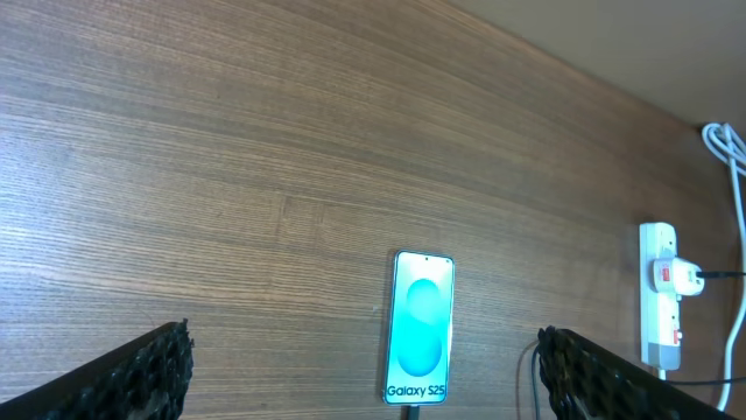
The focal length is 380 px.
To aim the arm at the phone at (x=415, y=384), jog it 4 cm right and 24 cm down.
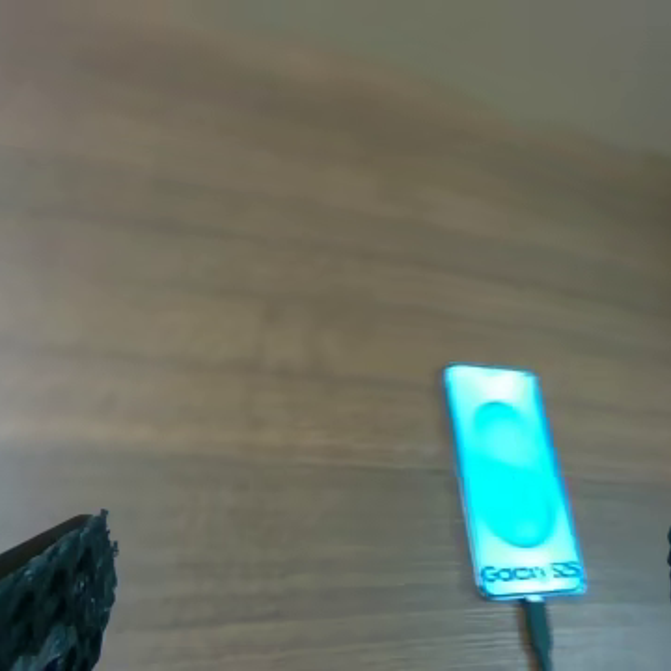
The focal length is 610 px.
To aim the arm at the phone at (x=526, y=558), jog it 7 cm right and 19 cm down.
